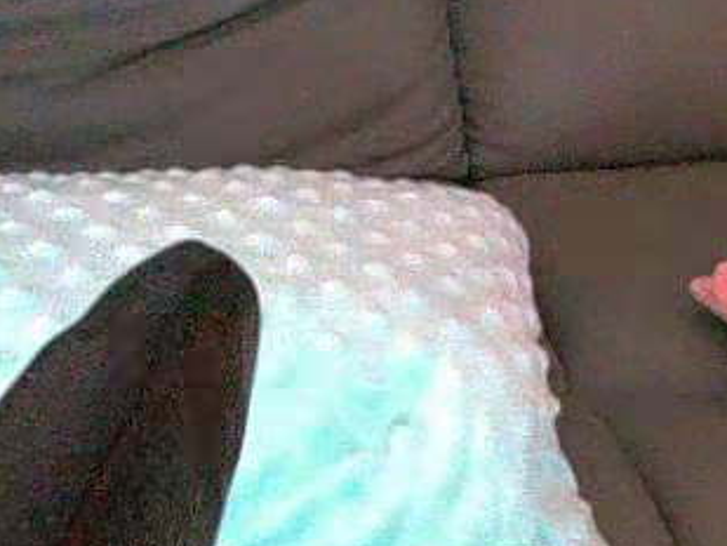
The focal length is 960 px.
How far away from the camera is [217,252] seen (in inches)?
3.94

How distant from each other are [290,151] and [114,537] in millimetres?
575

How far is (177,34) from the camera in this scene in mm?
618

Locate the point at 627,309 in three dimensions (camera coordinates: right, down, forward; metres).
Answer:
(0.137, 0.019, 0.484)

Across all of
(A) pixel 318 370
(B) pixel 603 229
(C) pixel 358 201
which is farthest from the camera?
(B) pixel 603 229

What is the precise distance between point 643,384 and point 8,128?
0.410 metres

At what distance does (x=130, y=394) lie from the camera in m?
0.074

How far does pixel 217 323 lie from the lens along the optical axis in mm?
92

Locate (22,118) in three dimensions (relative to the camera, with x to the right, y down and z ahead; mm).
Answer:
(-207, -95, 606)

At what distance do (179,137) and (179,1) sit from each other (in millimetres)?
88

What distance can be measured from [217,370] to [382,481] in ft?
0.667

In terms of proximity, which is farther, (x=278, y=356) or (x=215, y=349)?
(x=278, y=356)

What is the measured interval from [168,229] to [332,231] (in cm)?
6.0

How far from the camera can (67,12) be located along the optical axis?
1.991 ft

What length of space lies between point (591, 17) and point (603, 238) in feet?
0.619

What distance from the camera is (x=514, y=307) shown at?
1.134 feet

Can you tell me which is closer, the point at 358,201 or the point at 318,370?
the point at 318,370

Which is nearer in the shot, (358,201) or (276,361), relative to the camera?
(276,361)

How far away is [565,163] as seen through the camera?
0.664m

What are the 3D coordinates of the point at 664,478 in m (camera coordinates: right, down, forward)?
(0.119, 0.082, 0.367)

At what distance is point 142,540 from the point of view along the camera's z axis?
2.85 inches

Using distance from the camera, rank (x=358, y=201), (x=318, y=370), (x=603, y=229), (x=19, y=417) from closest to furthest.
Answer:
(x=19, y=417)
(x=318, y=370)
(x=358, y=201)
(x=603, y=229)

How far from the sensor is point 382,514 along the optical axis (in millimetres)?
285
